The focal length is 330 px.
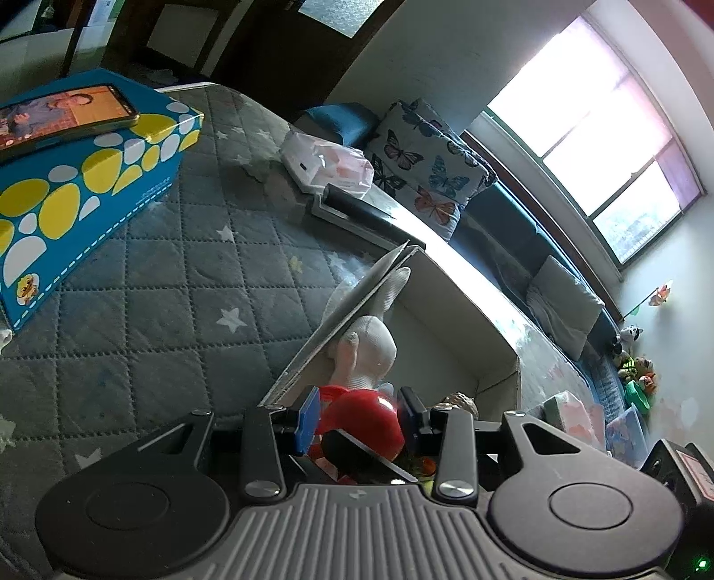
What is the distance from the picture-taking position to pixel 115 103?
156mm

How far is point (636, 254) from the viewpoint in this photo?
234.5cm

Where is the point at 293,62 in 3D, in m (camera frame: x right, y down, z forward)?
(-0.442, -1.665, 1.704)

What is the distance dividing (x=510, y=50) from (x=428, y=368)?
198.1cm

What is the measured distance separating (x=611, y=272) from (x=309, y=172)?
3.15 meters

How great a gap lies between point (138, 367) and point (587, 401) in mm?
897

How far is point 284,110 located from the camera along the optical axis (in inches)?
74.52

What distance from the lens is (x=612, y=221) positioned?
2.31 meters

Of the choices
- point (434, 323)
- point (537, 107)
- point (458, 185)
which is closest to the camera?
point (434, 323)

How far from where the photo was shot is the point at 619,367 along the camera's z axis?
191.1cm

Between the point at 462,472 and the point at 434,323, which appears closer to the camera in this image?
the point at 462,472

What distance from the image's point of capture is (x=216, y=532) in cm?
4.5

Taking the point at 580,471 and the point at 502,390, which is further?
the point at 502,390

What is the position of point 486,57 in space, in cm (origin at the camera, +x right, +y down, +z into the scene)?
(72.1, -145.5, 135.9)

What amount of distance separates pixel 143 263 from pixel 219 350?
98mm

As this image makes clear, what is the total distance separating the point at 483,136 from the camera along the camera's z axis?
2103mm

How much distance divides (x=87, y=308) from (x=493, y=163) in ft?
7.53

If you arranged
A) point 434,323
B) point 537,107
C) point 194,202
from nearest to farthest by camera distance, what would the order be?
point 194,202
point 434,323
point 537,107

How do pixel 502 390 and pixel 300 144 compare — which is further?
pixel 300 144

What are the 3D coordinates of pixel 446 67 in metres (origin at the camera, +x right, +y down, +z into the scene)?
(0.491, -1.402, 1.456)

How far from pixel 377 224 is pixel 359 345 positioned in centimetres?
23.2

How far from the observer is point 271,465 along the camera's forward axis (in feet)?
0.23

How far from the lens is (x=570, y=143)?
2.07m
